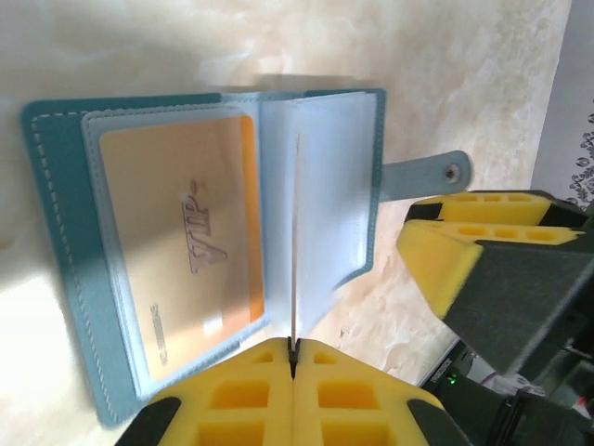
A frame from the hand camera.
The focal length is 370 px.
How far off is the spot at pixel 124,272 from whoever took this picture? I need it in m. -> About 0.109 meters
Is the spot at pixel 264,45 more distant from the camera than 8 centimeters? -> Yes
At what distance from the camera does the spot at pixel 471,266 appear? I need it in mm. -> About 133 millimeters
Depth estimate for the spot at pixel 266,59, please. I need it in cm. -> About 13.6 centimeters
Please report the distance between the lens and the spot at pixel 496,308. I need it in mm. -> About 134 millimeters
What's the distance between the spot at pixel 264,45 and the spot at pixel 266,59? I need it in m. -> About 0.005 meters
